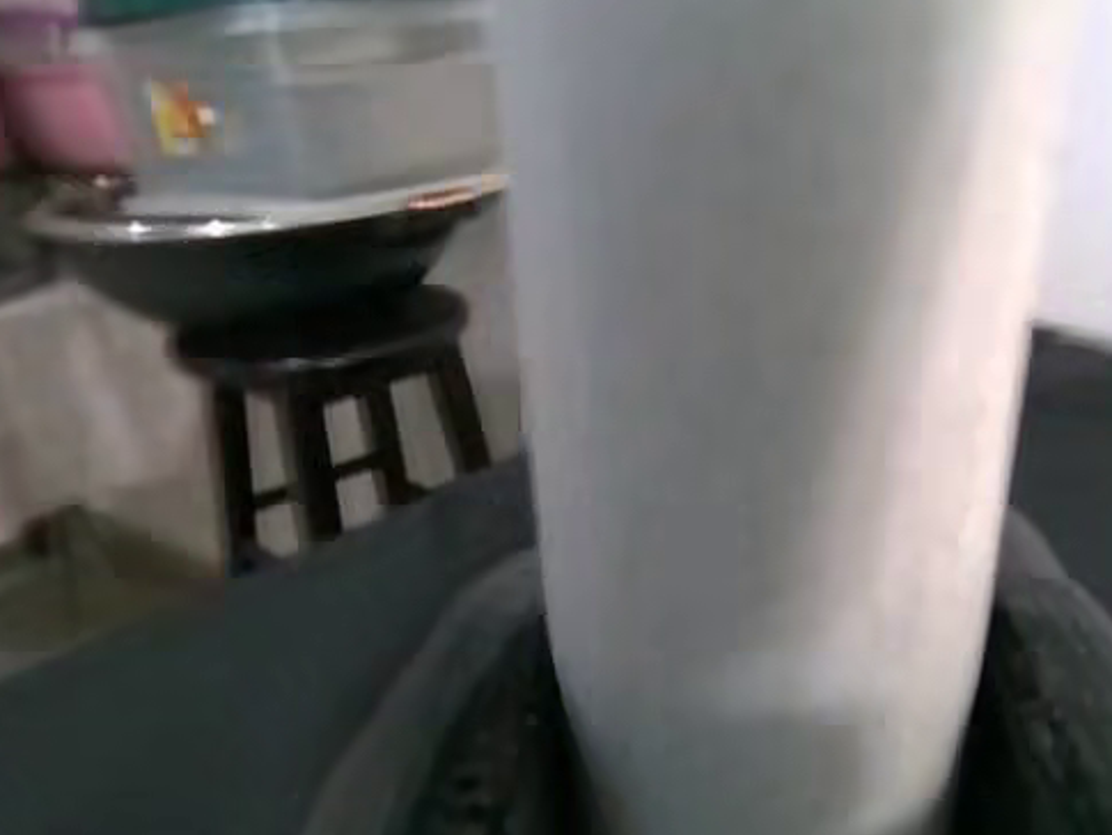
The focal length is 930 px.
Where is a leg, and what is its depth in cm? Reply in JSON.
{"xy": [769, 377], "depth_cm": 5.3}
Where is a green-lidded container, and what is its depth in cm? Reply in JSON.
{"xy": [278, 35], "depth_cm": 51.8}
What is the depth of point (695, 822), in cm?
6.5
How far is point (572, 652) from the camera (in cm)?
6.5
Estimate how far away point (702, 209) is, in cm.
5.2
